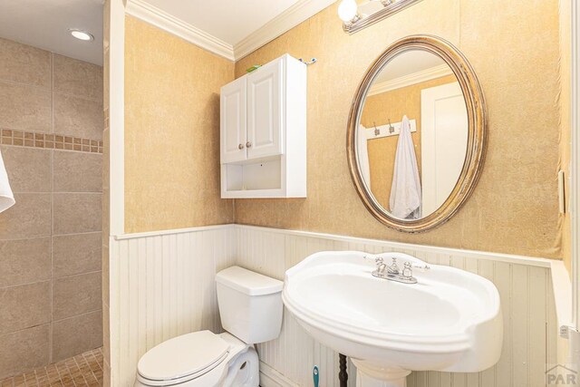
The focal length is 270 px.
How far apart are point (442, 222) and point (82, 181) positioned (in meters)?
2.58

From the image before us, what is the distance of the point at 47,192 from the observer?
2037 mm

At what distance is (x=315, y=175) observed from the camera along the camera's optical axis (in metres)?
1.55

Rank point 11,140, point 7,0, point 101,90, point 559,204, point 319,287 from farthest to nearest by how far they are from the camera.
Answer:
point 101,90
point 11,140
point 7,0
point 319,287
point 559,204

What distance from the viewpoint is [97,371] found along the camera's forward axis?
1992mm

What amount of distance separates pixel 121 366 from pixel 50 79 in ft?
6.98

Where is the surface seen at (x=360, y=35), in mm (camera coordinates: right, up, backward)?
(351, 788, -1351)

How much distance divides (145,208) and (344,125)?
4.13 feet

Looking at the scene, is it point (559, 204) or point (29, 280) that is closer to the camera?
point (559, 204)

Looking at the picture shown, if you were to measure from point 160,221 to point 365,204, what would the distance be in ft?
4.08

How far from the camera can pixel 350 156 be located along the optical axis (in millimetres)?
1365

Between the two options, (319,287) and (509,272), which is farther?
(319,287)

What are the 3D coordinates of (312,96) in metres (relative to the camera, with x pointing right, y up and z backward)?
(0.13, 0.56, -1.56)

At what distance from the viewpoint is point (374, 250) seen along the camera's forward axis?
1.28 m

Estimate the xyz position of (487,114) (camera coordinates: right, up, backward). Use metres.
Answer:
(0.73, 0.29, -1.01)

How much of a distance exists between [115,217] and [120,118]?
1.82ft

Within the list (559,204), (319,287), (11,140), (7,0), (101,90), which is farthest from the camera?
(101,90)

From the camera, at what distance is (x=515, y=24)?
0.95 m

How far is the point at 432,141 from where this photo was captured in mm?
1125

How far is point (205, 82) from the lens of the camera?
193 cm

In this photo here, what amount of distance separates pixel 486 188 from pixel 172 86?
1804 mm

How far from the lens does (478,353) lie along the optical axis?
0.70 meters

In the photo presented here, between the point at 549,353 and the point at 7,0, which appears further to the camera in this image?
the point at 7,0
